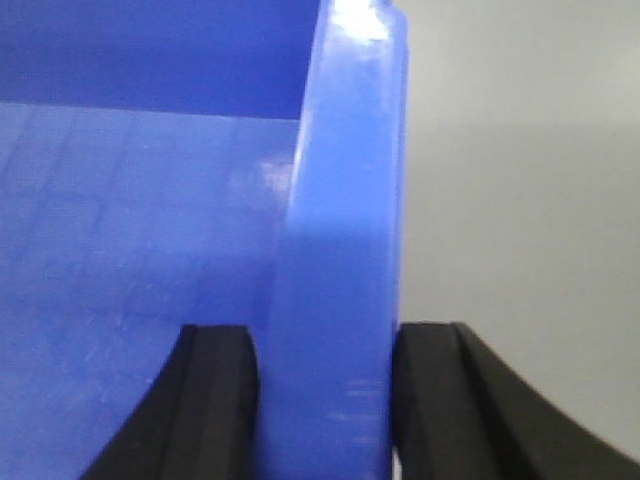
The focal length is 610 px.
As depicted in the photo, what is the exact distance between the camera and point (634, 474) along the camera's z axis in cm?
7.0

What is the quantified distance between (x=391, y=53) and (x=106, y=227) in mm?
217

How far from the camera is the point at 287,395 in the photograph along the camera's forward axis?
0.327 feet

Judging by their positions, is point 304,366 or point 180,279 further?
point 180,279

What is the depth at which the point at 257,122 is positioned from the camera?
1.077 feet

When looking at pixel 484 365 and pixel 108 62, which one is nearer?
pixel 484 365

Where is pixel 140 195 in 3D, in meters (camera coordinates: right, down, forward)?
(-0.091, -0.023, 0.312)

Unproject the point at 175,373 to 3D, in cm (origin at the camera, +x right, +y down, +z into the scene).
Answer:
(-2.3, 2.1, 9.9)

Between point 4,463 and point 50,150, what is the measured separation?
156mm

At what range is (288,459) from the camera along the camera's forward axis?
0.096 meters

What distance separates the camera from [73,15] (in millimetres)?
277

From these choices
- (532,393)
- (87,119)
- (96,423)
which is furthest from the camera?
(87,119)

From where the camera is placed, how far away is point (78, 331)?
281 millimetres

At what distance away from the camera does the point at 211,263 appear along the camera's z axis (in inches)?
11.49

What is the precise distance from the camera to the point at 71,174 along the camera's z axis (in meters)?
0.321

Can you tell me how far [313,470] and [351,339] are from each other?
2.1 cm

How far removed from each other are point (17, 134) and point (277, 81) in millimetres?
150

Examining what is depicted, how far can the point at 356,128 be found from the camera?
0.388 feet

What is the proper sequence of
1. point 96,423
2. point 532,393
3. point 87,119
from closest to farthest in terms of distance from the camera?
point 532,393
point 96,423
point 87,119

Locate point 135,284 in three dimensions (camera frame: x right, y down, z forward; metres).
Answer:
(-0.086, 0.021, 0.290)

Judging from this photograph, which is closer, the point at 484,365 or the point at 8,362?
the point at 484,365

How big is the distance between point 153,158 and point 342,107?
22.2 cm
